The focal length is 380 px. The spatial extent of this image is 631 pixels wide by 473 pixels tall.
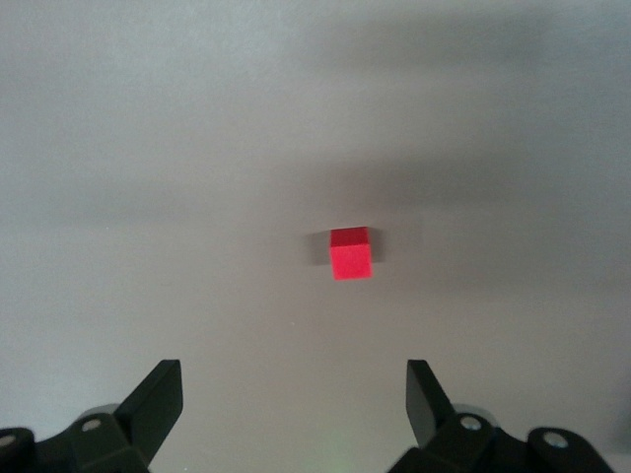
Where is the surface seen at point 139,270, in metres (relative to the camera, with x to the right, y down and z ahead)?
(-0.188, 0.031, 0.399)

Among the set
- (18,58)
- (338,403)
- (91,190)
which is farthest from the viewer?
(338,403)

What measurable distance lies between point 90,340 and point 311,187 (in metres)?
0.33

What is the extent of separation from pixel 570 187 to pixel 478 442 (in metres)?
0.30

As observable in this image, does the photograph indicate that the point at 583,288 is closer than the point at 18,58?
No

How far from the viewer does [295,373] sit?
17.87 inches

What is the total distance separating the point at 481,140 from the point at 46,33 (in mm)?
357

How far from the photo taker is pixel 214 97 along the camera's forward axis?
312mm

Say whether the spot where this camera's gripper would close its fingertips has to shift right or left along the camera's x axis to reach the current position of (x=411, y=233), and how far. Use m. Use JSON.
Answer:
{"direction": "right", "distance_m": 0.098}

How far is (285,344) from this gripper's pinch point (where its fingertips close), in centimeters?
27.6

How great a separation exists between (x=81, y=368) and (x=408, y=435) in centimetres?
42.5

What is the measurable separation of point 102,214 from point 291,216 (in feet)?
0.61

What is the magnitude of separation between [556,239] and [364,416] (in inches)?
12.00

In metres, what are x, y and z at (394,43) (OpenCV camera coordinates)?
(0.057, -0.147, 0.283)

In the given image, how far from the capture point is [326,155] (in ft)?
1.09

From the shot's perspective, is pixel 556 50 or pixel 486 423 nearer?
pixel 486 423

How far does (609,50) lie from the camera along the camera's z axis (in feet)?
0.91

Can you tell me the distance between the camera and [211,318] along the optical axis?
0.42 meters

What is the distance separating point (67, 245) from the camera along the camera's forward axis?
0.39m

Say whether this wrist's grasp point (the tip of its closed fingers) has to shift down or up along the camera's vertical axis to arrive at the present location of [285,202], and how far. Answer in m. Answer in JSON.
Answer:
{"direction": "up", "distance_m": 0.098}

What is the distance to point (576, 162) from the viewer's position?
31.5cm

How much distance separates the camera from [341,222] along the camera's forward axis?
1.181ft

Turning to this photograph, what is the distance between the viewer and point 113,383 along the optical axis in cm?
48.6

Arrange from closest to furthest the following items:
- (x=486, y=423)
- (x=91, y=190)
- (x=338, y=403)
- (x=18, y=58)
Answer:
(x=486, y=423)
(x=18, y=58)
(x=91, y=190)
(x=338, y=403)

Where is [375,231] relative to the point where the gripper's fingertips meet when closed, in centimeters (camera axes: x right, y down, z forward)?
(6.4, -7.1, 19.7)

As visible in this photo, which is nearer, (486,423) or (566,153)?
(486,423)

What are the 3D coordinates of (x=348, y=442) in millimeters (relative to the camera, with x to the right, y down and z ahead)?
(40, 270, 508)
